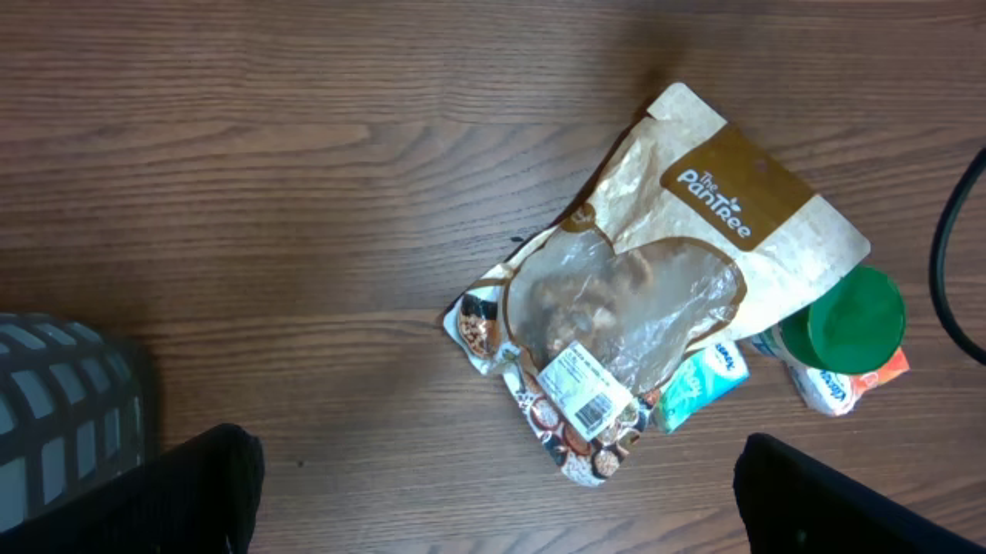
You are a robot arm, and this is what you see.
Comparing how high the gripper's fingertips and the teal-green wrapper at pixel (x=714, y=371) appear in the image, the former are lower.
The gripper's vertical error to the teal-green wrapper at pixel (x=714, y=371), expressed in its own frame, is 5 in down.
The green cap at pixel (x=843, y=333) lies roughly 11 in from the fingertips.
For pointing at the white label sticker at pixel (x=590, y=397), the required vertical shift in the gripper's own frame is down.
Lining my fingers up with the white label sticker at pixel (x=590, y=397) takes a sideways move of 2 in right.
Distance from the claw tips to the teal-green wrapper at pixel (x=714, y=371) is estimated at 11 in.
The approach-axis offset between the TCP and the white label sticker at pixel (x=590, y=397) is 6 in.
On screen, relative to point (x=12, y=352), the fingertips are lower.
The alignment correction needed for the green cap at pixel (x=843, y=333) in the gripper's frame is 8 in right and 3 in down.
